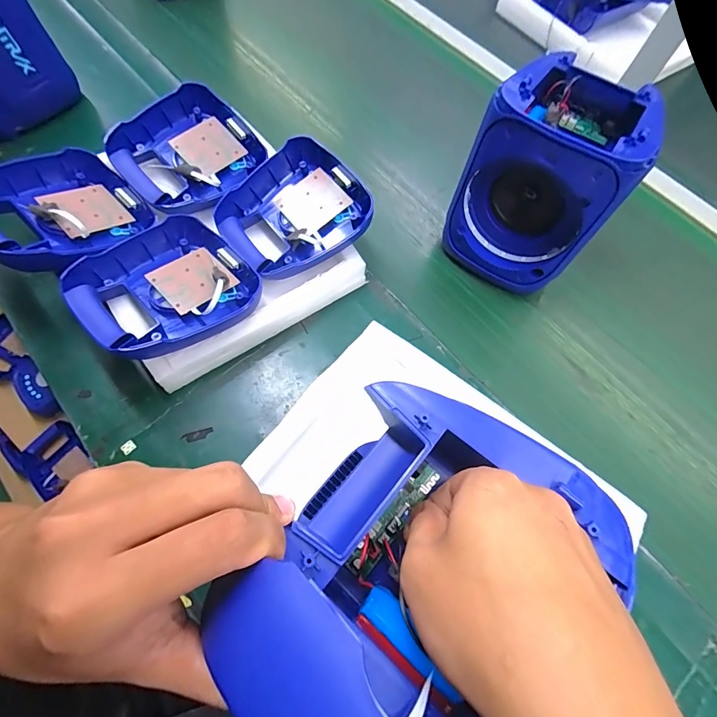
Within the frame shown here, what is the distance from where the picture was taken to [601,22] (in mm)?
799

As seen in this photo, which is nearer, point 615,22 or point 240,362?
point 240,362

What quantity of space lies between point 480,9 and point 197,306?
3.270ft

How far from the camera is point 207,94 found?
0.559m

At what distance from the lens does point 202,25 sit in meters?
0.862

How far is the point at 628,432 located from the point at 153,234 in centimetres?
64.3

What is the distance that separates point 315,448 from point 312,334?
0.150 meters

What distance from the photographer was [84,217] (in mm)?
490

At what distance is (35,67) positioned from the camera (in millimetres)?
549

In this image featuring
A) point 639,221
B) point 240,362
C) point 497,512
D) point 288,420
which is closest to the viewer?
point 497,512

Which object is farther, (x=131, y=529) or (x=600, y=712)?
(x=131, y=529)

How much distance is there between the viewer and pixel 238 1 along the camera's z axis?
2.796ft

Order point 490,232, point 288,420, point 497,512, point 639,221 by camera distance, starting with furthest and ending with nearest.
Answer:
point 639,221 > point 490,232 > point 288,420 > point 497,512

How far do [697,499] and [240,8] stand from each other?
1.216 metres

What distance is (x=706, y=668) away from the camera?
1.285 ft

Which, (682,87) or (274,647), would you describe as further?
(682,87)

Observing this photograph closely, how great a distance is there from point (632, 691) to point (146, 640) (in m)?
0.167

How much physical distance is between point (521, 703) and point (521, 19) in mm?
1149

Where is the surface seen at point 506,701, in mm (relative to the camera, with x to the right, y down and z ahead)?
(45, 105, 119)

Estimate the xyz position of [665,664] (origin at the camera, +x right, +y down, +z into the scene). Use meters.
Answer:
(0.309, 0.308, 0.391)

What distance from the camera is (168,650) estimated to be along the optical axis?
15.4 cm

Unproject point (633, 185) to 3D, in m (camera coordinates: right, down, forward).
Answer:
(0.278, -0.175, 0.394)

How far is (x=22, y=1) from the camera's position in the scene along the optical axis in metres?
0.522
